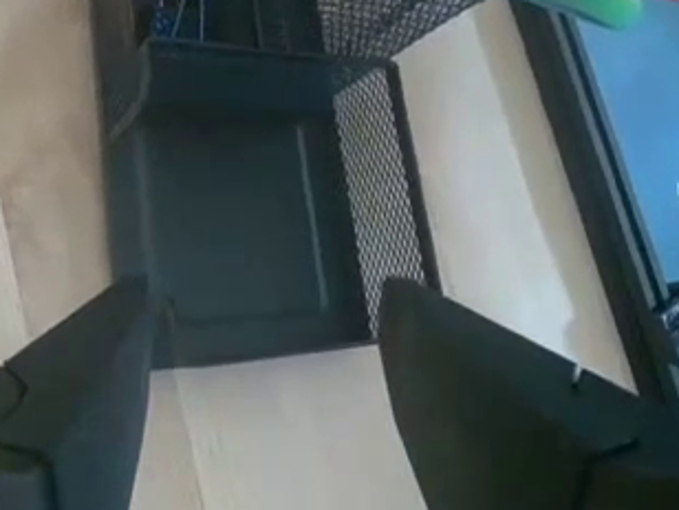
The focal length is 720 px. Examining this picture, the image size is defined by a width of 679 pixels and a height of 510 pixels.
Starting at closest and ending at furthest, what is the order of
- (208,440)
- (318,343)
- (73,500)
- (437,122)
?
(73,500)
(208,440)
(318,343)
(437,122)

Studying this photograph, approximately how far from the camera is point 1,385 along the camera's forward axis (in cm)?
6.7

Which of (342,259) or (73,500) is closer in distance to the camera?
(73,500)

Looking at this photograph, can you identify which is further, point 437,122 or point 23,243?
point 437,122

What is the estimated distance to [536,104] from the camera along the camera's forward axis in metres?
0.39

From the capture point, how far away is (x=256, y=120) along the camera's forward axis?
28.9cm

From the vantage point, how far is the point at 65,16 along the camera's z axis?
252 millimetres

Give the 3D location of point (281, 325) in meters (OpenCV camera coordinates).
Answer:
(-0.024, 0.027, 0.281)

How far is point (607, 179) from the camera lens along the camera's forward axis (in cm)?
38.7

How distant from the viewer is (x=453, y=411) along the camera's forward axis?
0.09 m

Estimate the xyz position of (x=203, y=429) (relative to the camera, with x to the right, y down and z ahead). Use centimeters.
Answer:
(-4.9, 6.2, 25.6)

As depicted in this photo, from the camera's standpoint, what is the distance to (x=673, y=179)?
201.3 cm

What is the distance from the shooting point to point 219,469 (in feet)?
0.84

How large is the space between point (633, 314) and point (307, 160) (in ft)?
0.63

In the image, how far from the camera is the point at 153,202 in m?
0.26

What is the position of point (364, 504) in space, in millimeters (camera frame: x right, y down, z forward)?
(8, 96, 289)

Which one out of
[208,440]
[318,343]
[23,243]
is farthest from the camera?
[318,343]

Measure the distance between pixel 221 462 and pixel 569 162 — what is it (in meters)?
0.24

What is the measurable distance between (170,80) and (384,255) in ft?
0.35

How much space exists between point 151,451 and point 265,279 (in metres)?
0.08

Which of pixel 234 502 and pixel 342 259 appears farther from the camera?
pixel 342 259

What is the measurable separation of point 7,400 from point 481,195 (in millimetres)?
312

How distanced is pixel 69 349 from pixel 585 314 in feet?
1.12
